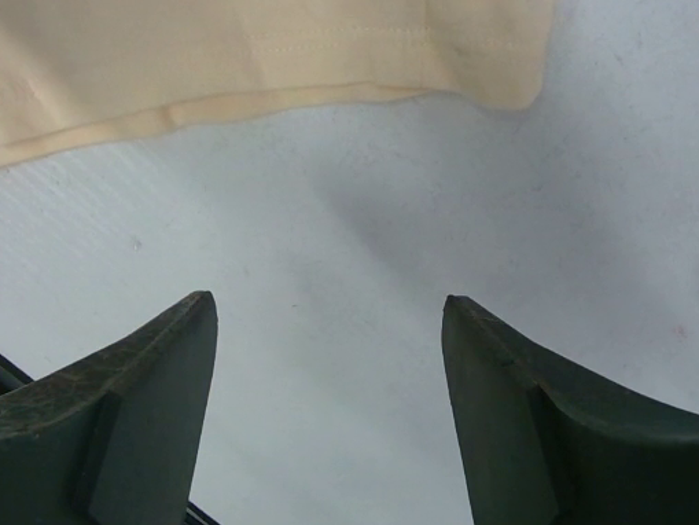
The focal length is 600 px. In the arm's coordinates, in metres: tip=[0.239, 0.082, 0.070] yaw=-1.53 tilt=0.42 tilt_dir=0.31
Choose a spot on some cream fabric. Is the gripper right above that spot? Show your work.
Cream fabric: pixel (114, 22)
Spot straight below the gripper: (351, 205)
Gap right in the picture ~ -0.076 m
Gap up in the picture ~ 0.059 m
Picture right, in the arm's axes = (cos(yaw), sin(yaw)) = (cos(-1.53), sin(-1.53)) = (0.041, -0.999)
Picture up, in the arm's axes = (-sin(yaw), cos(yaw)) = (0.999, 0.041)
Move = gap right * picture right + gap up * picture up = -0.076 * (0.041, -0.999) + 0.059 * (0.999, 0.041) = (0.056, 0.078) m
Target = tip + move = (0.239, 0.082) + (0.056, 0.078) = (0.295, 0.160) m
Distance to move = sqrt(0.056**2 + 0.078**2) = 0.096 m
Lined up (within 0.02 m)? 0.096 >= 0.02, so no
